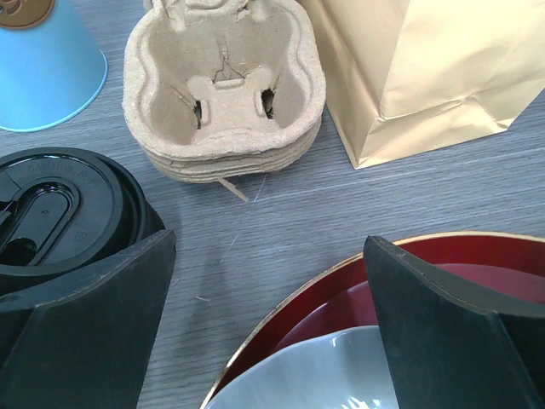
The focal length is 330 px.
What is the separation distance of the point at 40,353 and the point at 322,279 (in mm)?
125

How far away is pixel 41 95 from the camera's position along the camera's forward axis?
0.776 feet

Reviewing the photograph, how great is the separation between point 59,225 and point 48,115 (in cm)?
15.0

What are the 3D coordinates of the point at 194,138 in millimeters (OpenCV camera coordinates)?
(-49, -41, 207)

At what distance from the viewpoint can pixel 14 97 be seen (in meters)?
0.230

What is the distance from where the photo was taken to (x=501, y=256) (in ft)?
0.595

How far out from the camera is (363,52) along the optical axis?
168mm

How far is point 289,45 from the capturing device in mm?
182

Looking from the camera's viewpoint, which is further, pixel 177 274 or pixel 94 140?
pixel 94 140

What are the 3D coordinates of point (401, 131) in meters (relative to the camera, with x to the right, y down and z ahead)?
(0.076, -0.043, 0.197)

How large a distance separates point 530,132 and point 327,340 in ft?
0.701

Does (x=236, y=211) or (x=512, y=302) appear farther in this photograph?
(x=236, y=211)

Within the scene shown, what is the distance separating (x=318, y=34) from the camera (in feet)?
0.736

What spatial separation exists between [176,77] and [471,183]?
0.659ft

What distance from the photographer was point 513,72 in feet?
0.554

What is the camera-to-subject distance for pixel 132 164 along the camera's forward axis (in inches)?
9.39

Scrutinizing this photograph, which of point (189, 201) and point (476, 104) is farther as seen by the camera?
point (189, 201)

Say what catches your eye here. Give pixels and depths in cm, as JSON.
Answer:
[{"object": "kraft paper bag", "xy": [426, 68], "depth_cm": 15.0}, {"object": "red plate", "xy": [341, 281], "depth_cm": 17.7}, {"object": "white dish", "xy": [315, 375], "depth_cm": 13.4}]
